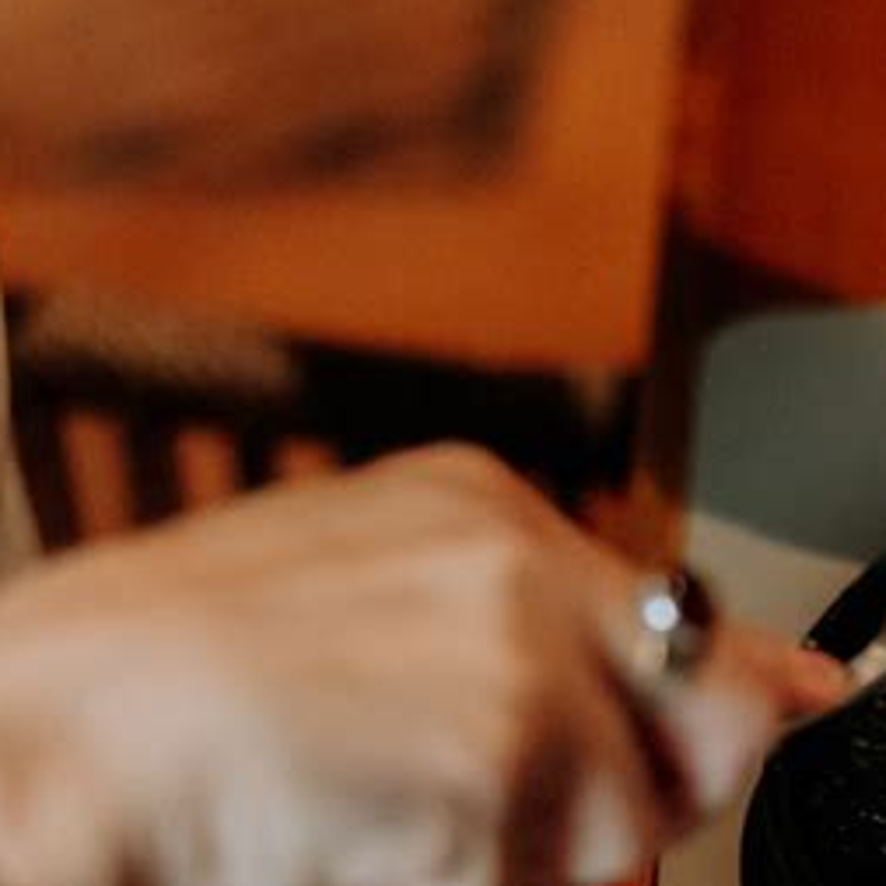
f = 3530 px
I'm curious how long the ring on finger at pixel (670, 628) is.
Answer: 2.0 cm.
